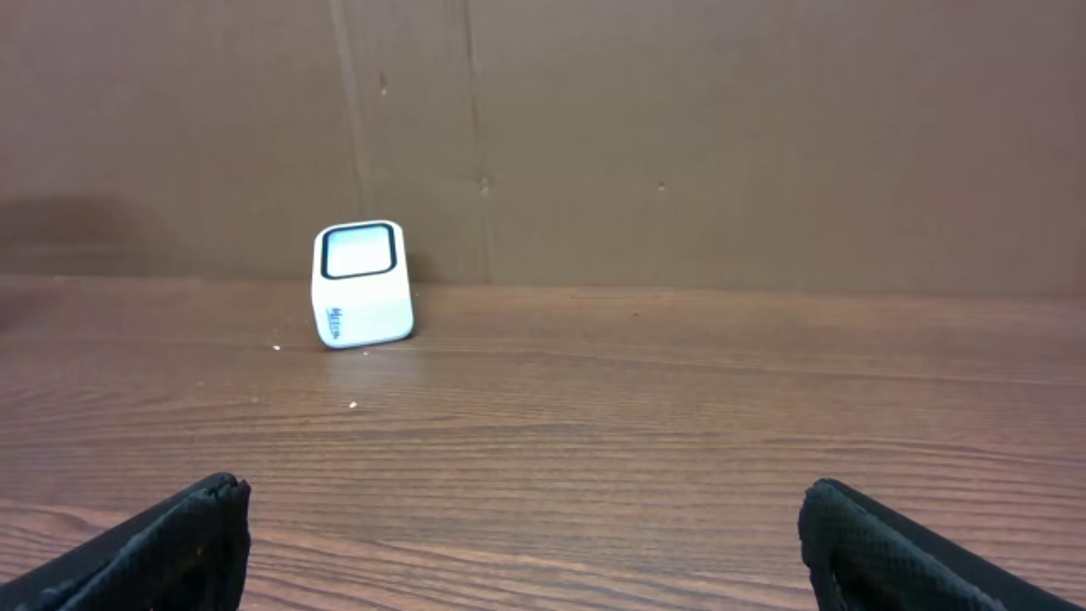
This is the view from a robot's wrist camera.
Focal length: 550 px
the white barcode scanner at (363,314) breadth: 0.09 m.
